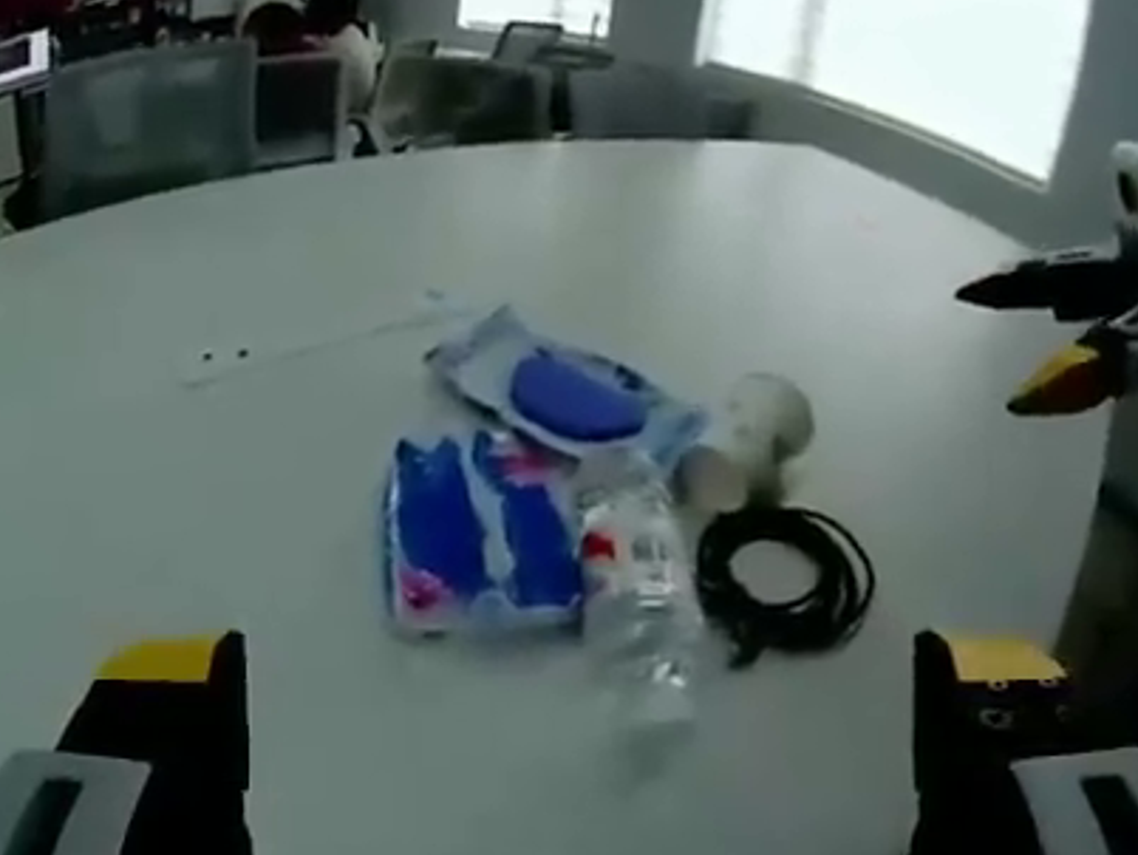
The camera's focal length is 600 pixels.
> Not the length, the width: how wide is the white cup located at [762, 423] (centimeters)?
That'd be about 5.8 centimeters.
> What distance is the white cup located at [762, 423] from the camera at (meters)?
The white cup located at [762, 423] sits about 0.379 meters away.
